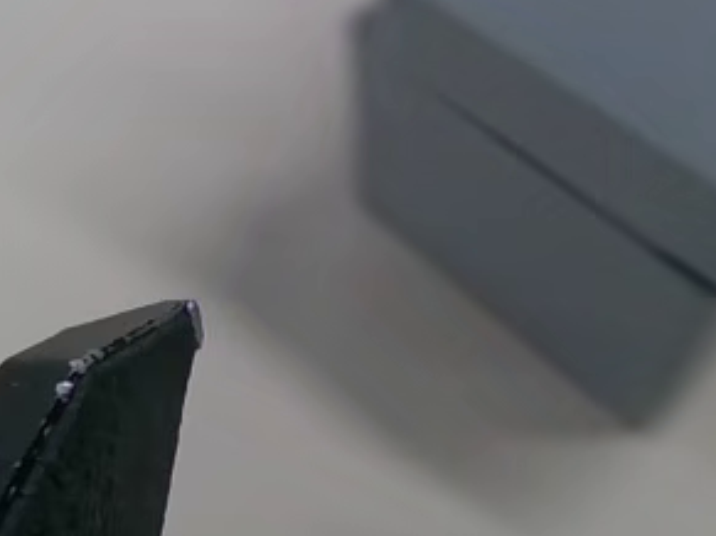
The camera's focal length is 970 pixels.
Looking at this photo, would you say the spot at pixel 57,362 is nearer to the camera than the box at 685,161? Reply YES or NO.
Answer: YES
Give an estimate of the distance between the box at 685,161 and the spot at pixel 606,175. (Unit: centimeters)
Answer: 1.3 centimeters
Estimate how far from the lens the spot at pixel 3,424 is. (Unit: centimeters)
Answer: 7.0 centimeters
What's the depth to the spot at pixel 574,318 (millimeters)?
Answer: 154 millimeters
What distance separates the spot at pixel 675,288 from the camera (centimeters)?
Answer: 13.2 centimeters
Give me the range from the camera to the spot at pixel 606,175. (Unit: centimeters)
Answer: 13.0 centimeters
